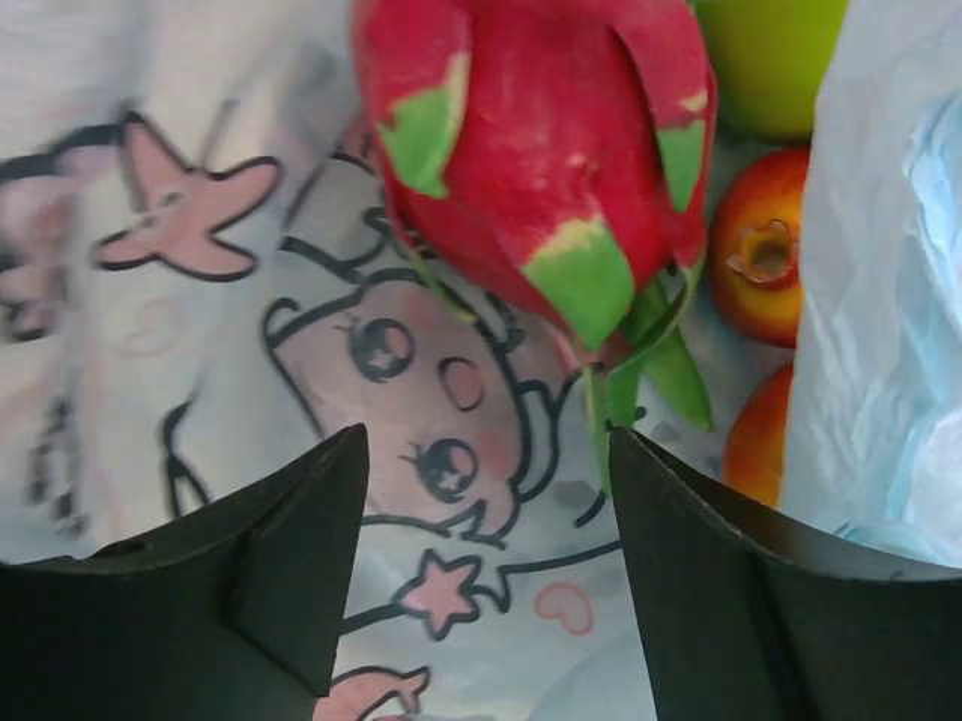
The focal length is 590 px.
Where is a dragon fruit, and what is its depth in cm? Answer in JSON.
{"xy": [543, 126], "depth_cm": 12.8}
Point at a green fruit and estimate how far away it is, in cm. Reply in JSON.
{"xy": [770, 45], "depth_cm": 17.5}
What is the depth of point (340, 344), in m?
0.218
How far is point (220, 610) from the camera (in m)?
0.070
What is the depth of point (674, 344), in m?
0.218
